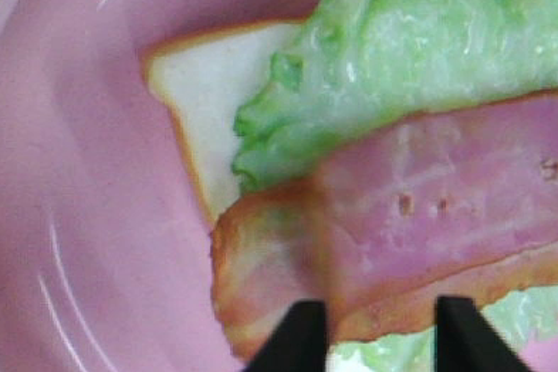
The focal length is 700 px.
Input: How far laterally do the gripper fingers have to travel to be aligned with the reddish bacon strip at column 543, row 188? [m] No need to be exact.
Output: It comes to 0.05 meters right.
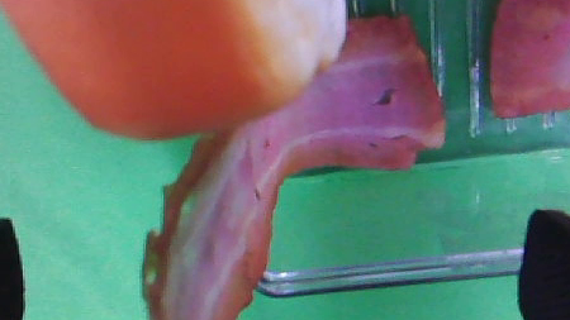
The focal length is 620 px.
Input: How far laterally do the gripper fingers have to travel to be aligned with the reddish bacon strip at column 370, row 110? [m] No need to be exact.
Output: It comes to 0.03 meters right.
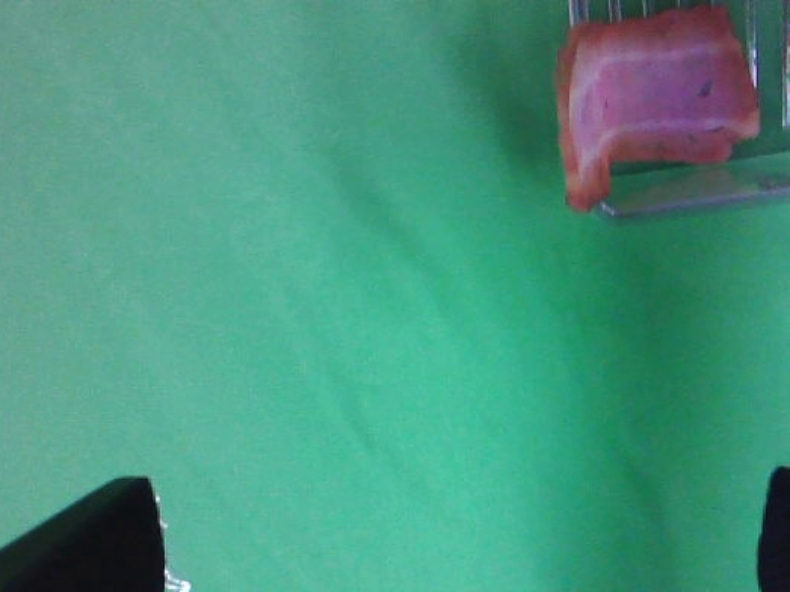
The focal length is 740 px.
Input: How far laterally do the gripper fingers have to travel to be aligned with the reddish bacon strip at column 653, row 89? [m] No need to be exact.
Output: It comes to 0.07 meters right.
